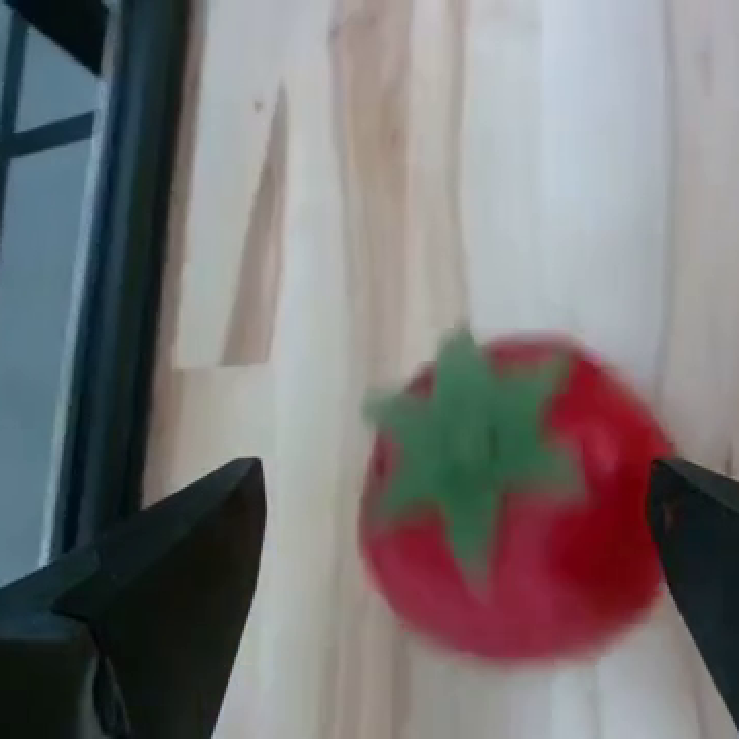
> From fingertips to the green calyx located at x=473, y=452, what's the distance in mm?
17 mm
